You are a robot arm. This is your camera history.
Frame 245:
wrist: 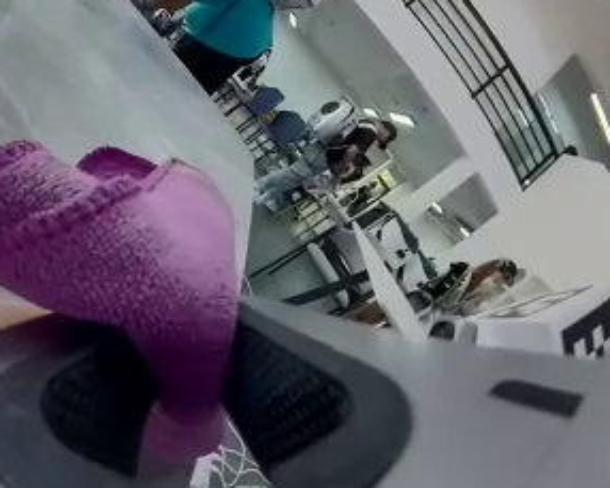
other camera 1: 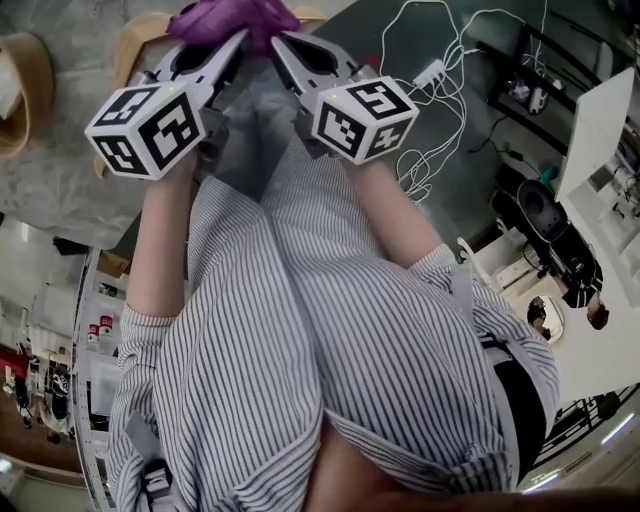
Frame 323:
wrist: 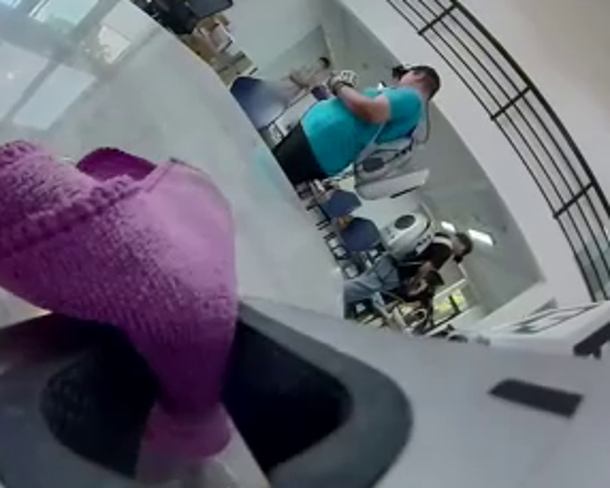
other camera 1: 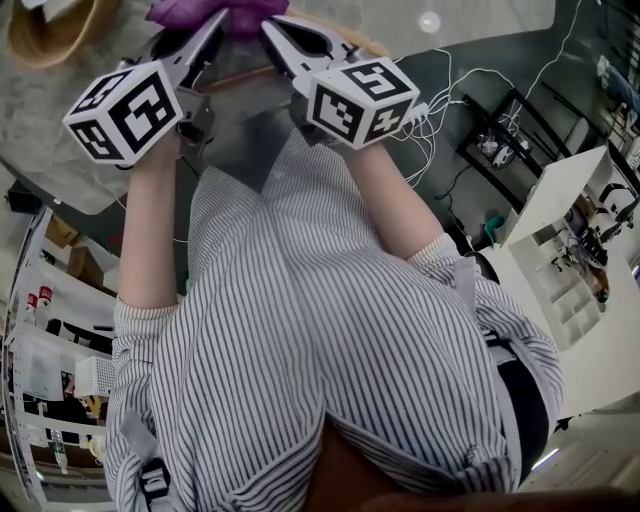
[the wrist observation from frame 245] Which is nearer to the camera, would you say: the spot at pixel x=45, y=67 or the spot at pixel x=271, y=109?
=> Closer: the spot at pixel x=45, y=67
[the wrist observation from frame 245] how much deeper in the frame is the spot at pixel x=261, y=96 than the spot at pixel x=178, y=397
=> Roughly 3.81 meters.
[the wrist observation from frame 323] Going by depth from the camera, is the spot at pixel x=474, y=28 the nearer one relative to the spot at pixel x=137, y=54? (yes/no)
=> No
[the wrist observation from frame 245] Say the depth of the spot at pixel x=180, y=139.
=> That's 0.38 meters.
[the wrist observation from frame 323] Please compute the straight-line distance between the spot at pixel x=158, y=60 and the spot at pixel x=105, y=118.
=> The distance is about 0.26 meters.
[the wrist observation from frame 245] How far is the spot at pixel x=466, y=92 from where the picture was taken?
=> I'd estimate 4.39 meters.
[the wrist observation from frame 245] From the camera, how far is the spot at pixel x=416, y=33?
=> Roughly 3.96 meters.
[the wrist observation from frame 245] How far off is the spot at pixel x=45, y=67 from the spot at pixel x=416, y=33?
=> Around 4.95 meters, point to point.
